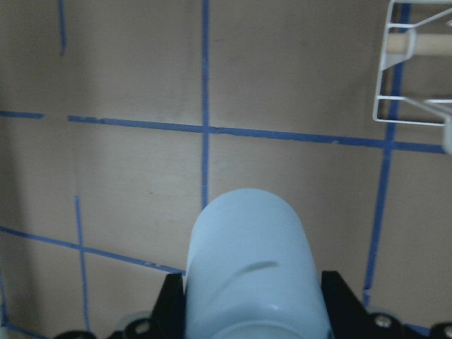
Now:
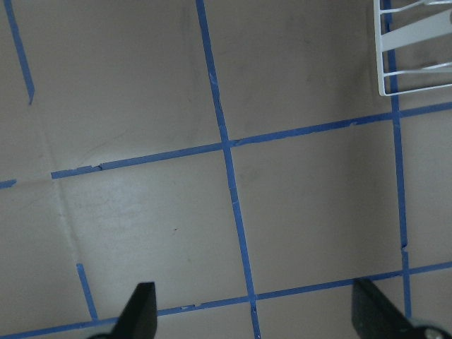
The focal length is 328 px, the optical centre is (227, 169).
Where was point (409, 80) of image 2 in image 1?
[413, 109]
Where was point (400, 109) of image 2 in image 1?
[395, 140]
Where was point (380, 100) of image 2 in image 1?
[373, 124]
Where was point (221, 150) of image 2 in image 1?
[201, 133]
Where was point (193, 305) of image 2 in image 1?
[154, 264]
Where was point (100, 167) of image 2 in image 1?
[102, 120]
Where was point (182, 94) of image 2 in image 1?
[176, 72]
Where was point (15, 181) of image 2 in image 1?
[42, 115]
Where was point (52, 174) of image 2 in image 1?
[68, 117]
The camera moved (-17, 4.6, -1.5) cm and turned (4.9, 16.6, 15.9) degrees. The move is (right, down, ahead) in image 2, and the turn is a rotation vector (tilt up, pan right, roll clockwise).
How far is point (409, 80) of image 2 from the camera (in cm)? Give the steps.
In image 1: (413, 109)
Lens distortion: small
Corrected for the turn = (413, 109) rotated by (-4.9, -16.6, -15.9) degrees = (285, 111)
Shift in x = 285 - 409 = -124 px
Pixels from centre = 285 - 227 = 58 px
Depth = (focal length · move right - pixels from centre · move ahead) / shift = (328 · (-17) - 58 · (-1.5)) / (-124) = (-5576 - (-87)) / (-124) = -5489 / (-124) = 44.3 cm
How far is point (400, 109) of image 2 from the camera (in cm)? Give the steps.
In image 1: (395, 140)
Lens distortion: small
Corrected for the turn = (395, 140) rotated by (-4.9, -16.6, -15.9) degrees = (279, 141)
Shift in x = 279 - 400 = -121 px
Pixels from centre = 279 - 227 = 52 px
Depth = (focal length · move right - pixels from centre · move ahead) / shift = (328 · (-17) - 52 · (-1.5)) / (-121) = (-5576 - (-78)) / (-121) = -5498 / (-121) = 45.4 cm
